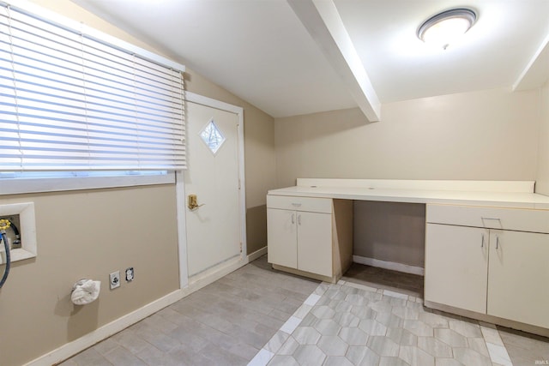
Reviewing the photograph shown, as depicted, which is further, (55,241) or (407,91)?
(407,91)

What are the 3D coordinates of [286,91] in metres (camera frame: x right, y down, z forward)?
(0.13, -1.02, 2.67)

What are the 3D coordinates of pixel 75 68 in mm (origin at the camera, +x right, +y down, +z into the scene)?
(-1305, -752, 1569)

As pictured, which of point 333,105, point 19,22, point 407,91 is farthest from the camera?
point 333,105

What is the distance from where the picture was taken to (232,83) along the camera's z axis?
2551mm

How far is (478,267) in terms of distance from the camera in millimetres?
1762

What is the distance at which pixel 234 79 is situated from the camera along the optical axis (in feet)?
8.07

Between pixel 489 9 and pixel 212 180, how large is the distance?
2.46 metres

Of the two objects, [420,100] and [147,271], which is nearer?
[147,271]

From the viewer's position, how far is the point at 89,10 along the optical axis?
163 centimetres

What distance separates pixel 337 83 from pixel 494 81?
133 cm

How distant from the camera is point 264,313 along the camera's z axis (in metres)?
2.00

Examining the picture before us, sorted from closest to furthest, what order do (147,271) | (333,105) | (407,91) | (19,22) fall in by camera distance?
(19,22), (147,271), (407,91), (333,105)

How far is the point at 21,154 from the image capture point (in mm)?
1368

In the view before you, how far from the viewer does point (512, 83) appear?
2.10 metres

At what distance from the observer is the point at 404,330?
1.74 m

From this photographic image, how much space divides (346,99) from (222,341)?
2593 mm

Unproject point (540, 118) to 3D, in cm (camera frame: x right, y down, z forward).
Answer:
(226, -55, 203)

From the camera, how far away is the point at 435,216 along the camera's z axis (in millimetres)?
1895

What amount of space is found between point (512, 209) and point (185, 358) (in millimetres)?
2404

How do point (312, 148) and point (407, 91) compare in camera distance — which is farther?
point (312, 148)

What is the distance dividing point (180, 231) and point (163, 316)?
2.32 feet

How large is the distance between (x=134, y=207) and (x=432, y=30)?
246 centimetres
